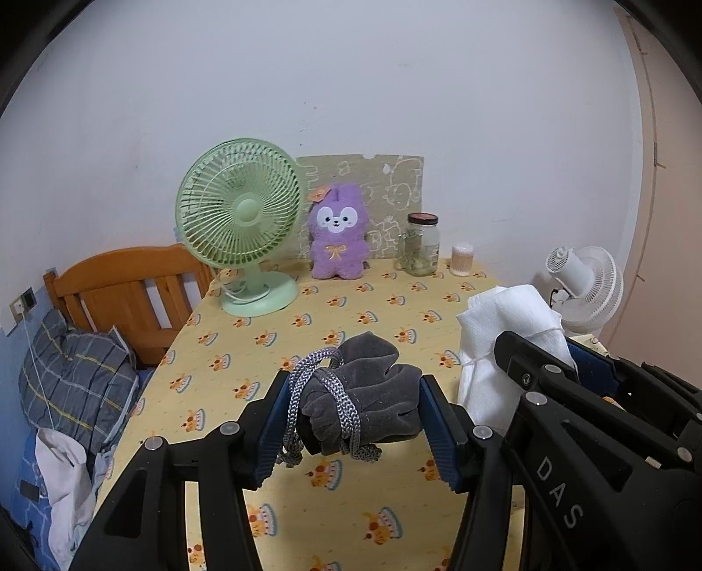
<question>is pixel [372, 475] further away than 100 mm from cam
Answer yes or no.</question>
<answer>yes</answer>
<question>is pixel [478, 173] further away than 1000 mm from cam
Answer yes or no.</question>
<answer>no</answer>
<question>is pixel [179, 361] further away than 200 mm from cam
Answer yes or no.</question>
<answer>yes</answer>
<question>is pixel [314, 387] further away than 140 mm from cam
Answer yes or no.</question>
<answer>no</answer>
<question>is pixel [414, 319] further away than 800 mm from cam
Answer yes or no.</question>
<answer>no</answer>
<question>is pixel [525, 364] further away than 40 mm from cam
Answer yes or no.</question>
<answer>yes</answer>
